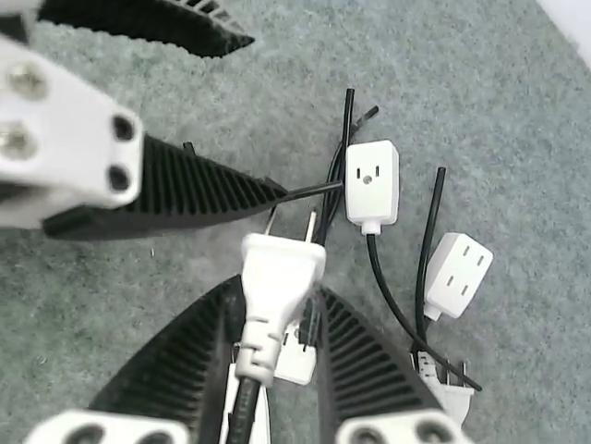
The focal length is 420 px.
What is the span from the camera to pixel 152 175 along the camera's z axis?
0.091m

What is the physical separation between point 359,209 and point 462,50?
168mm

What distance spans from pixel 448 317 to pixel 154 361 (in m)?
0.232

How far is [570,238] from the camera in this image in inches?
12.66

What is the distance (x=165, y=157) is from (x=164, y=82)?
0.581 ft

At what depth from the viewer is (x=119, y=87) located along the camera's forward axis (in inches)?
9.43

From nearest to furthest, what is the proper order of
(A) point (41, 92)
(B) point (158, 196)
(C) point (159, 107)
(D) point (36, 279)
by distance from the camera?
(A) point (41, 92), (B) point (158, 196), (D) point (36, 279), (C) point (159, 107)

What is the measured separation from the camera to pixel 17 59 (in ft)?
0.199

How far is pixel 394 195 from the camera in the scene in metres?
0.253

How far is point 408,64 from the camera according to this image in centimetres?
30.5

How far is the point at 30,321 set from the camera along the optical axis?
20.8 cm

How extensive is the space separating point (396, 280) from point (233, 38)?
192 mm

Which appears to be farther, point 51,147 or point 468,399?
point 468,399

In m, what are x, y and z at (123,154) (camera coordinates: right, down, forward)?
(-0.033, -0.012, 0.077)

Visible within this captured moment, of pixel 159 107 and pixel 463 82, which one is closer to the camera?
pixel 159 107

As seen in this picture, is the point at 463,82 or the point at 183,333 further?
the point at 463,82

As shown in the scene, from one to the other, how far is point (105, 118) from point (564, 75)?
0.392 meters

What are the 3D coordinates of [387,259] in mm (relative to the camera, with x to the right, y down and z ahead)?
(54, 24, 272)

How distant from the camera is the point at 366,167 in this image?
255 millimetres

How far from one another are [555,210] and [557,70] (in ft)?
0.403

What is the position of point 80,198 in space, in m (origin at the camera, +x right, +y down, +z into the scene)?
(-0.039, -0.004, 0.073)

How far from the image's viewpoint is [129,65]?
243mm

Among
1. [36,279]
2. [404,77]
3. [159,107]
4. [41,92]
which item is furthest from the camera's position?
[404,77]
